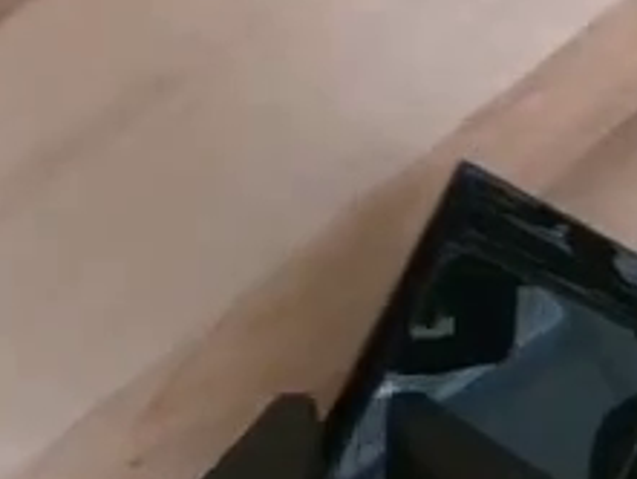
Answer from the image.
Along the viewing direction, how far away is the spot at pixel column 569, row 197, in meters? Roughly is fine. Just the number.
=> 0.13
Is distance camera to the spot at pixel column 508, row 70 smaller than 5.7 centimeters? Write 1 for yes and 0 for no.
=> 0
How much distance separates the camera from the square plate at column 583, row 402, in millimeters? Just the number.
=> 115
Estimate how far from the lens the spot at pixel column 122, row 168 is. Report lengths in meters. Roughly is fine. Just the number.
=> 0.12
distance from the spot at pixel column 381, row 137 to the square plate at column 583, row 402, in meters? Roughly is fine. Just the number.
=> 0.04
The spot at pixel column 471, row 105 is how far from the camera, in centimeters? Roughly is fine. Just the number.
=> 12
